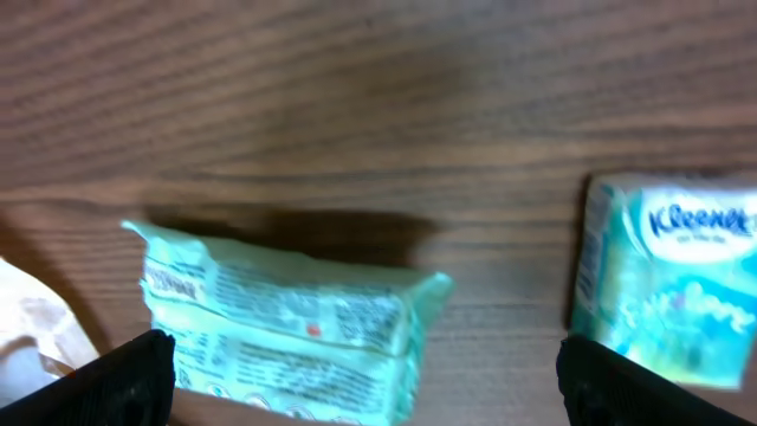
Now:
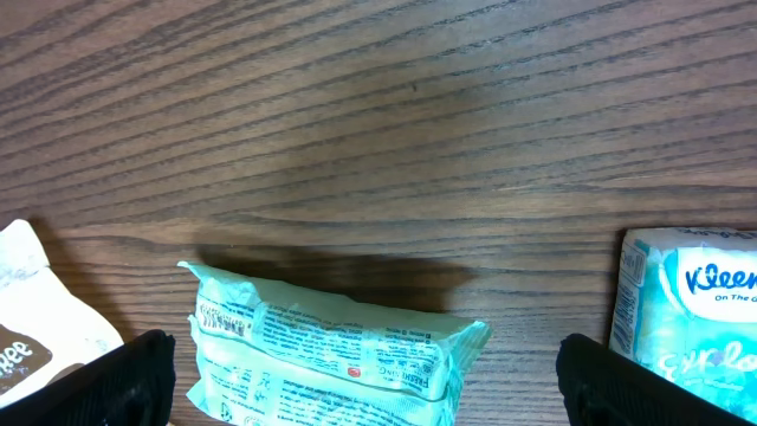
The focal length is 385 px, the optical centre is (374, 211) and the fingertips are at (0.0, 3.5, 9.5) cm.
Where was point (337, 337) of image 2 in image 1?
[294, 295]
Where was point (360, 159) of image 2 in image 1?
[314, 106]
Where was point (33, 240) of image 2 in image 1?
out of view
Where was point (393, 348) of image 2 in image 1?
[352, 304]
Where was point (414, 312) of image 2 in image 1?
[374, 268]
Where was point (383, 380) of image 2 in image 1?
[344, 338]
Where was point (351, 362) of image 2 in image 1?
[310, 321]
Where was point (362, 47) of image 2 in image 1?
out of view
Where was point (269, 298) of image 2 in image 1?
[220, 258]
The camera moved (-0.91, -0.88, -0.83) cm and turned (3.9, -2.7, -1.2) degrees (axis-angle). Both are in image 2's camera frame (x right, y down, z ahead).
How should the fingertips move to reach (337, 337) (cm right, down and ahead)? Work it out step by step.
Same point in image 1: (294, 295)
Lens distortion: small
With the camera's turn undone = (294, 295) rotated by (-3.9, 2.7, 1.2) degrees = (310, 321)
Shift in x = 310 - 337 = -27 px
Pixels from centre = 310 - 374 = -64 px
Depth = (focal length * move right - pixels from centre * move ahead) / shift = (385 * (-0.91) - (-64) * (-0.83)) / (-27) = (-350.35 - 53.12) / (-27) = -403.47 / (-27) = 14.9 cm
Right of the camera = (x - centre x) * depth / focal length = (337 - 374) * 14.9 / 385 = -1.4 cm
Down from the camera = (y - centre y) * depth / focal length = (337 - 211) * 14.9 / 385 = 4.9 cm
Offset = (right, down, depth) - fingertips = (-1.4, 4.9, 14.9) - (0.0, 3.5, 9.5) = (-1.4, 1.4, 5.4) cm
Between the fingers? no
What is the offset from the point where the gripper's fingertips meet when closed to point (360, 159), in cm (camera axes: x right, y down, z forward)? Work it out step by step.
Same point in image 1: (314, 106)
Lens distortion: small
With the camera's turn undone = (314, 106) rotated by (-3.9, 2.7, 1.2) degrees = (335, 133)
Shift in y = 133 - 159 = -26 px
Pixels from centre = 133 - 211 = -78 px
Depth = (focal length * move down - pixels from centre * move ahead) / shift = (385 * (-0.88) - (-78) * (-0.83)) / (-26) = (-338.8 - 64.74) / (-26) = -403.54 / (-26) = 15.5 cm
Right of the camera = (x - centre x) * depth / focal length = (360 - 374) * 15.5 / 385 = -0.6 cm
Down from the camera = (y - centre y) * depth / focal length = (159 - 211) * 15.5 / 385 = -2.1 cm
Offset = (right, down, depth) - fingertips = (-0.6, -2.1, 15.5) - (0.0, 3.5, 9.5) = (-0.6, -5.6, 6.0) cm
Between the fingers? no
